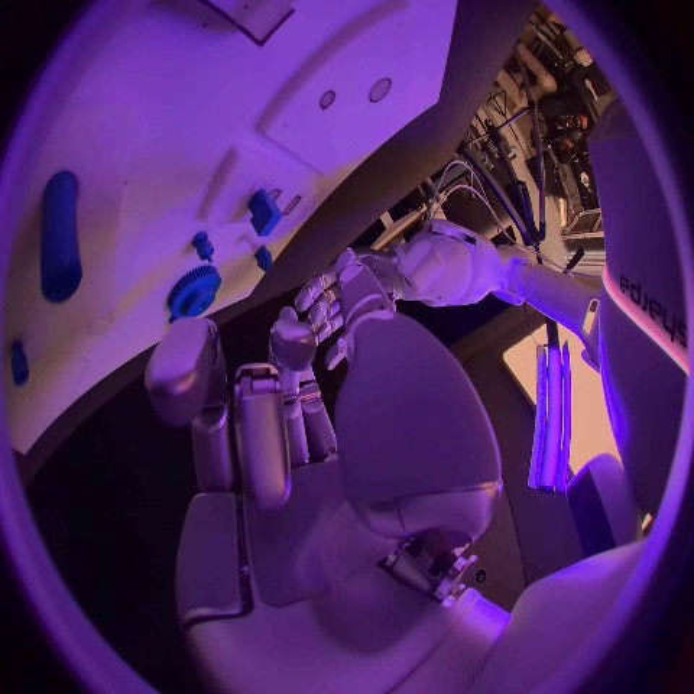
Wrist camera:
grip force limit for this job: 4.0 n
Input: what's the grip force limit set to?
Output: the grip force limit is 4.0 n.
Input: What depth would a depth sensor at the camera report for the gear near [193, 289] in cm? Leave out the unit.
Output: 15.6
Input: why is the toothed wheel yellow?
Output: it's not yellow, the toothed wheel is blue.
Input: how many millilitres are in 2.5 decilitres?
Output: 250 millilitres
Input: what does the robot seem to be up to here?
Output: probably handling or assembling small parts
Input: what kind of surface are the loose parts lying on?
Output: they're on a pale, smooth surface with raised shapes on it, lit purple.
